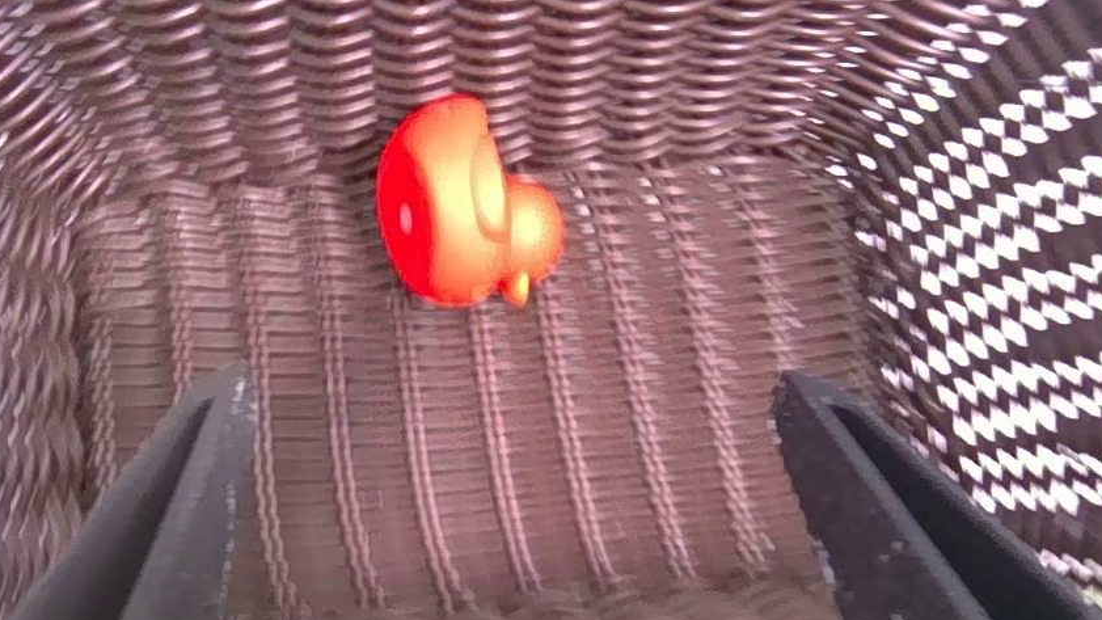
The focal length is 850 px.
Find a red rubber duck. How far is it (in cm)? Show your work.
Position in the image: (468, 218)
Endpoints: (395, 130), (525, 302)
Size in pixels = √((525 - 395)² + (302 - 130)²) = 216 px
Actual size ≈ 5.6 cm
Depth = focal length · actual size / size in pixels = 850 · 5.6 / 216 = 22.0 cm
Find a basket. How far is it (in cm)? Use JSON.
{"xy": [904, 156], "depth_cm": 23.9}
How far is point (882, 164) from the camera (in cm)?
24.5
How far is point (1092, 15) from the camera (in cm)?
18.8
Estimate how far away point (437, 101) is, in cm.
22.2
